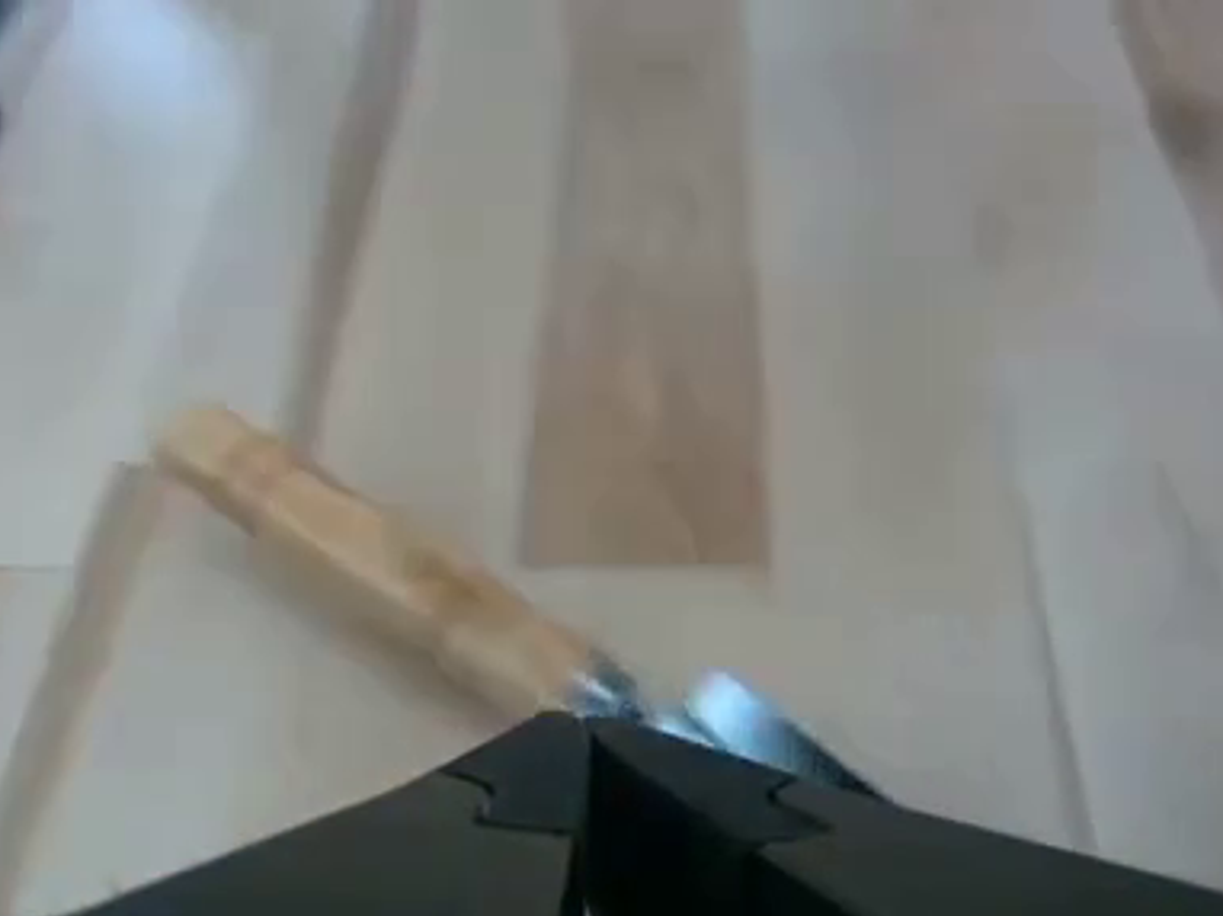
Find the true width of the turned wooden handle. (in inches)

Approximately 0.6 in.

